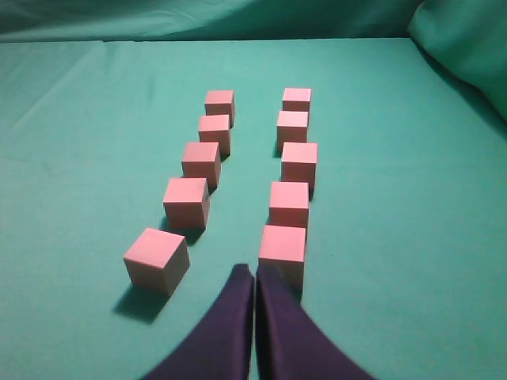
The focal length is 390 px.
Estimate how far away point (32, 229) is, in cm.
31.7
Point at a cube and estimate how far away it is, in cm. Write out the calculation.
Location: (157, 263)
Endpoints: (127, 251), (186, 269)
Span in pixels = √((186 - 127)² + (269 - 251)²) = 62 px
Real span ≈ 4.2 cm
Distance from the camera = focal length × real span / span in pixels = 390 × 4.2 / 62 = 26.4 cm
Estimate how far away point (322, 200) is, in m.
0.334
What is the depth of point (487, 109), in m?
0.451
